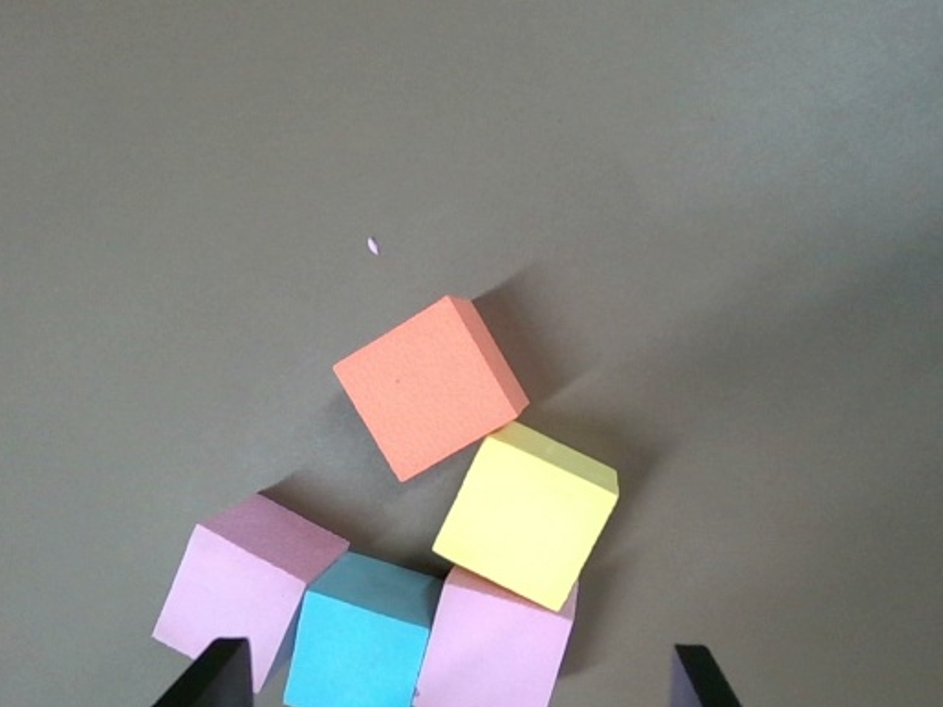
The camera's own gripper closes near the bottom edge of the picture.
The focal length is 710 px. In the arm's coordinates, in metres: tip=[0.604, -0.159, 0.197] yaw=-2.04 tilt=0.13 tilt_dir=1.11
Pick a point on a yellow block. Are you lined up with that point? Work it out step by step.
Yellow block: pixel (535, 500)
Going straight down, the gripper lands at: (527, 527)
Error right in the image ≈ 0.003 m
Error up in the image ≈ 0.012 m
Image right, in the arm's axes = (cos(yaw), sin(yaw)) = (cos(-2.04), sin(-2.04)) = (-0.452, -0.892)
Image up, in the arm's axes = (-sin(yaw), cos(yaw)) = (0.892, -0.452)
Move = error right × image right + error up × image up = 0.003 × (-0.452, -0.892) + 0.012 × (0.892, -0.452) = (0.009, -0.008) m
Goal = tip + move = (0.604, -0.159) + (0.009, -0.008) = (0.613, -0.167) m
Distance to move = √(0.009² + (-0.008)²) = 0.012 m
Lined up (within 0.02 m)? 0.012 < 0.02, so yes
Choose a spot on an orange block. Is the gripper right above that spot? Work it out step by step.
Orange block: pixel (431, 387)
Going straight down, the gripper lands at: (527, 527)
Error right in the image ≈ -0.040 m
Error up in the image ≈ 0.061 m
Image right, in the arm's axes = (cos(yaw), sin(yaw)) = (cos(-2.04), sin(-2.04)) = (-0.452, -0.892)
Image up, in the arm's axes = (-sin(yaw), cos(yaw)) = (0.892, -0.452)
Move = error right × image right + error up × image up = -0.040 × (-0.452, -0.892) + 0.061 × (0.892, -0.452) = (0.072, 0.008) m
Goal = tip + move = (0.604, -0.159) + (0.072, 0.008) = (0.676, -0.151) m
Distance to move = √(0.072² + 0.008²) = 0.072 m
Lined up (within 0.02 m)? 0.072 ≥ 0.02, so no
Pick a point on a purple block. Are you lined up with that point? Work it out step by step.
Purple block: pixel (251, 561)
Going straight down, the gripper lands at: (527, 527)
Error right in the image ≈ -0.128 m
Error up in the image ≈ -0.019 m
Image right, in the arm's axes = (cos(yaw), sin(yaw)) = (cos(-2.04), sin(-2.04)) = (-0.452, -0.892)
Image up, in the arm's axes = (-sin(yaw), cos(yaw)) = (0.892, -0.452)
Move = error right × image right + error up × image up = -0.128 × (-0.452, -0.892) + (-0.019) × (0.892, -0.452) = (0.041, 0.123) m
Goal = tip + move = (0.604, -0.159) + (0.041, 0.123) = (0.645, -0.036) m
Distance to move = √(0.041² + 0.123²) = 0.130 m
Lined up (within 0.02 m)? 0.130 ≥ 0.02, so no
